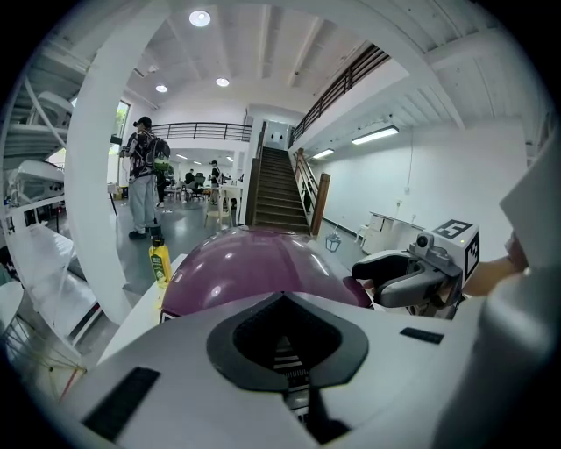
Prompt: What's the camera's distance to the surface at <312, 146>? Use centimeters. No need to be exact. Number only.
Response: 423

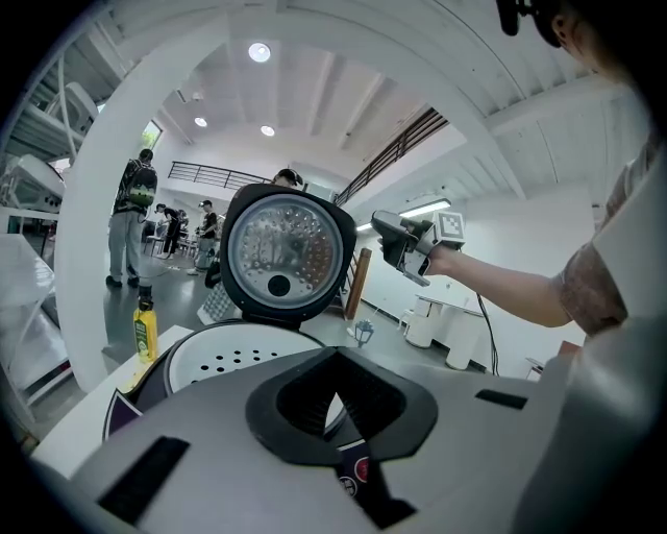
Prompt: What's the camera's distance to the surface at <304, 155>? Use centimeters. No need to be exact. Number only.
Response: 584

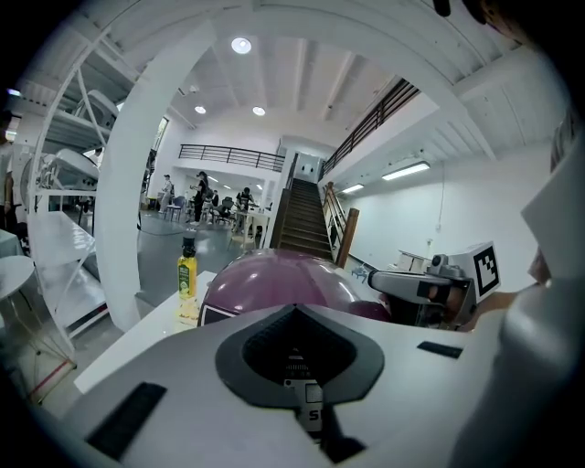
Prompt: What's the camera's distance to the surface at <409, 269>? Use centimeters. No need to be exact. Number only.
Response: 177

